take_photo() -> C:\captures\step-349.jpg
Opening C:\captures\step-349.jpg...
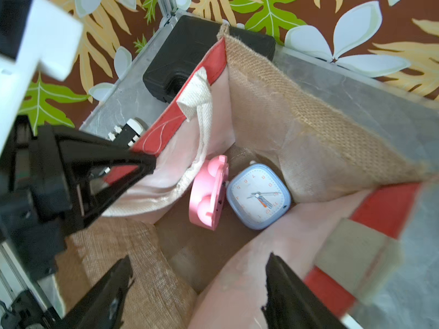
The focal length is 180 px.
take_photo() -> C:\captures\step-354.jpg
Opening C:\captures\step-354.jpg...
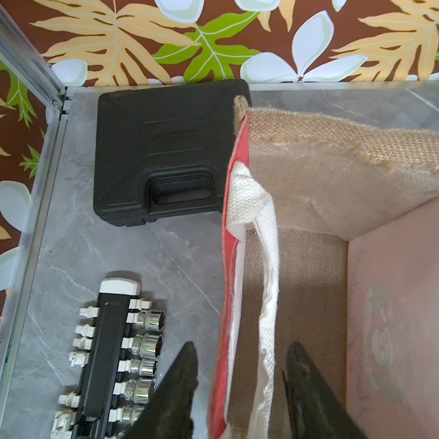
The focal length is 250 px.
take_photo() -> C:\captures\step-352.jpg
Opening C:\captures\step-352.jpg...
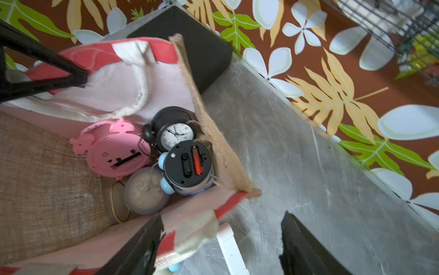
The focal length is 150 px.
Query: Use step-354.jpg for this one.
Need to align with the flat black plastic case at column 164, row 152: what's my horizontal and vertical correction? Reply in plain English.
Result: Needs 0.105 metres to the left and 0.009 metres up to point at the flat black plastic case at column 164, row 152.
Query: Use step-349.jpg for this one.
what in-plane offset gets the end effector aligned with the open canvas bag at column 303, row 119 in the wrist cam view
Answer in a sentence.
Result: 0.092 metres to the right and 0.049 metres up should do it.
